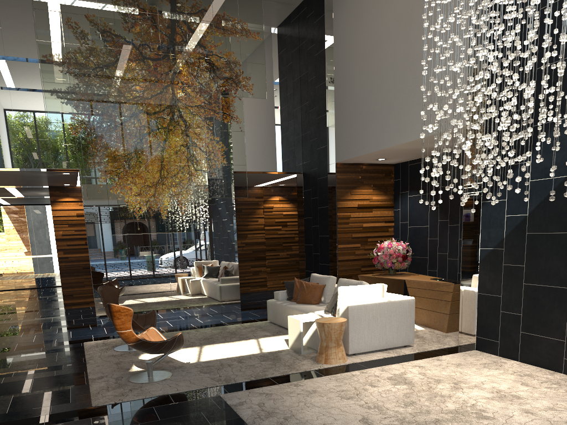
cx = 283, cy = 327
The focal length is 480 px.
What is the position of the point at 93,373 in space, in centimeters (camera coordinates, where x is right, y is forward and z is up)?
(-229, 575, -56)

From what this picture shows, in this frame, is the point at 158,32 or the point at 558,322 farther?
the point at 158,32

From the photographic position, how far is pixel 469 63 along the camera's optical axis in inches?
159

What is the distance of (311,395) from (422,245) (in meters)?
5.14

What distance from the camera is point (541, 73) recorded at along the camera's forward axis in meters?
4.91

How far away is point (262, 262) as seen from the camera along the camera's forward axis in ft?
42.9

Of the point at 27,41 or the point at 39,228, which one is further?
the point at 39,228

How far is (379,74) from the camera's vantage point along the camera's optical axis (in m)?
7.33

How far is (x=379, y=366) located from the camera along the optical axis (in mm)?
5645

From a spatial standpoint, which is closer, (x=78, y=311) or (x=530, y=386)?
(x=530, y=386)

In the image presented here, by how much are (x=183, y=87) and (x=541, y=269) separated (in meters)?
6.21

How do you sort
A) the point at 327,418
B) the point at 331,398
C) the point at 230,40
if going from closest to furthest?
the point at 327,418 < the point at 331,398 < the point at 230,40

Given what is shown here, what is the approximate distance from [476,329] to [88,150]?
6.36 metres

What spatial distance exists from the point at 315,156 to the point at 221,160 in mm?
2060

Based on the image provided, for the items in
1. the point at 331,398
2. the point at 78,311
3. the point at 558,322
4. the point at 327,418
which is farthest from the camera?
the point at 78,311

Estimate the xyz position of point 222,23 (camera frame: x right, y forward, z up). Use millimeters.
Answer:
(-1015, 7995, 5087)

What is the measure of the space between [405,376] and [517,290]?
168 cm

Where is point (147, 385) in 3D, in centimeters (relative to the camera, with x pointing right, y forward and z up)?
(-149, 522, -64)

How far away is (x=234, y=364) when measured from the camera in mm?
5928

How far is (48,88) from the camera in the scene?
7148mm

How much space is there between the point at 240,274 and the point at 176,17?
6310mm

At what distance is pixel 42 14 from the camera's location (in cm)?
697

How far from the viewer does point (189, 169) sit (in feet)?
26.8
